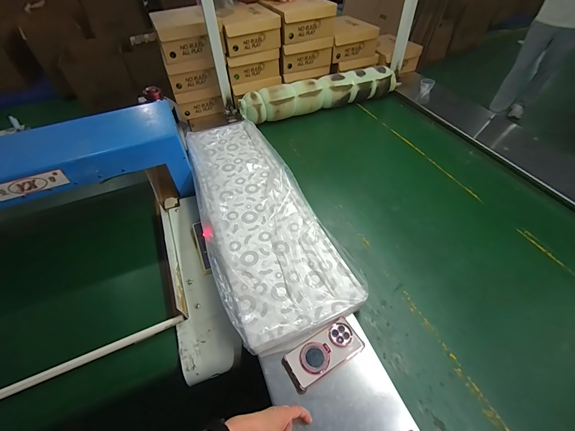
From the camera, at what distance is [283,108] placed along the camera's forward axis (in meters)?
1.26

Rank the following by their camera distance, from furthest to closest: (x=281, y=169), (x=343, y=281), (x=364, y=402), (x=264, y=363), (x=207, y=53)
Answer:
1. (x=207, y=53)
2. (x=281, y=169)
3. (x=343, y=281)
4. (x=264, y=363)
5. (x=364, y=402)

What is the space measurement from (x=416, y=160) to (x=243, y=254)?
746 millimetres

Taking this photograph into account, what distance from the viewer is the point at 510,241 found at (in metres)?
0.81

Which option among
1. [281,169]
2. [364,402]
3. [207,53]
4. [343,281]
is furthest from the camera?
[207,53]

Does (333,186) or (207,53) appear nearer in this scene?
(333,186)

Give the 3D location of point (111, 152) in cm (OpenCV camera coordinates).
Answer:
(-54.0, -19.4, 85.4)

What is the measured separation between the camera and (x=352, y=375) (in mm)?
569

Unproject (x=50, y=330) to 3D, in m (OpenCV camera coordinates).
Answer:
(-0.631, 0.306, 0.742)

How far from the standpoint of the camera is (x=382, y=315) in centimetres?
68.2

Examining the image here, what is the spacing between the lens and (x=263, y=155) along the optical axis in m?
1.03

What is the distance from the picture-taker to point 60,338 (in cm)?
72.5

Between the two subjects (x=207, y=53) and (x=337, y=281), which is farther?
(x=207, y=53)

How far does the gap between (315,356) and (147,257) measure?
0.61 m

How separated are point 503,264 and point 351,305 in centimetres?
48.2

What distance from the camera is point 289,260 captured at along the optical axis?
2.369 ft

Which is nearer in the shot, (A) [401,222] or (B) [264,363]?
(B) [264,363]

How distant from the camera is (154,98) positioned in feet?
3.63

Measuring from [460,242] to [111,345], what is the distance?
3.238ft

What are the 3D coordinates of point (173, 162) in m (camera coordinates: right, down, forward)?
(-0.389, -0.182, 0.949)

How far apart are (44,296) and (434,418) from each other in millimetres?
1055

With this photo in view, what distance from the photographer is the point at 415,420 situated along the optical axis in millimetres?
547

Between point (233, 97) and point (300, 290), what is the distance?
961 millimetres
